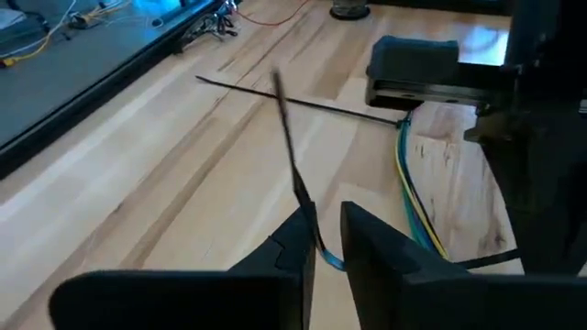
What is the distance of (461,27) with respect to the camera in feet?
1.44

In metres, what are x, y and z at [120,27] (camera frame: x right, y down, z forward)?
(-1.799, -1.444, 3.014)

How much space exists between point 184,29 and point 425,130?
390 millimetres

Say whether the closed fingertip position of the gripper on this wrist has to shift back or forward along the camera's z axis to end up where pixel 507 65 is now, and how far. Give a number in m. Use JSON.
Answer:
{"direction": "forward", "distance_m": 0.025}

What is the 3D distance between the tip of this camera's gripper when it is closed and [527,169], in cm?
9.6

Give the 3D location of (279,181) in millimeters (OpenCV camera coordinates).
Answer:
(-15, 12, 273)

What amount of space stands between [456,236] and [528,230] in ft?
0.31

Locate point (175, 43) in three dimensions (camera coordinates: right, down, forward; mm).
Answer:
(-185, -191, 454)

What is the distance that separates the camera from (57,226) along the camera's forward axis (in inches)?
10.12

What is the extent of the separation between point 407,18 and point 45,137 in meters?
0.52

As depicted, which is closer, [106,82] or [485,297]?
[485,297]

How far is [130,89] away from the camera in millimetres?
396

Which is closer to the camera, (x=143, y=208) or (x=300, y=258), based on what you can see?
(x=300, y=258)

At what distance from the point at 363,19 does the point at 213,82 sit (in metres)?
0.27

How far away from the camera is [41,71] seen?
249.7cm

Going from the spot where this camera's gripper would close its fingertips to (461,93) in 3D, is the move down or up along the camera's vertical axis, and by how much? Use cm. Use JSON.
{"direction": "up", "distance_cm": 5.2}

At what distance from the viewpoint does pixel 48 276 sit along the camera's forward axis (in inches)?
8.94

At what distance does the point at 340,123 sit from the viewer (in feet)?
1.04

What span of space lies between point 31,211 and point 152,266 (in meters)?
0.14

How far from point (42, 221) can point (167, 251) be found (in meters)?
0.13

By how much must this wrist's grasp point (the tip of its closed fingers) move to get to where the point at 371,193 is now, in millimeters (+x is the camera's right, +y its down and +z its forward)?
(54, 3, 146)

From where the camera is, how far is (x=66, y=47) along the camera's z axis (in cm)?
279.0

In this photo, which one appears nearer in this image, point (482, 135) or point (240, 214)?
point (482, 135)

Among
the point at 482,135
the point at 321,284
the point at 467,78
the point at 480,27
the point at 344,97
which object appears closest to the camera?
the point at 467,78

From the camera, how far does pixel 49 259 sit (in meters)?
0.24

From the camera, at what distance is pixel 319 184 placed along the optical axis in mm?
266

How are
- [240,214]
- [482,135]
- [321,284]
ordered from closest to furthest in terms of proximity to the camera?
[482,135], [321,284], [240,214]
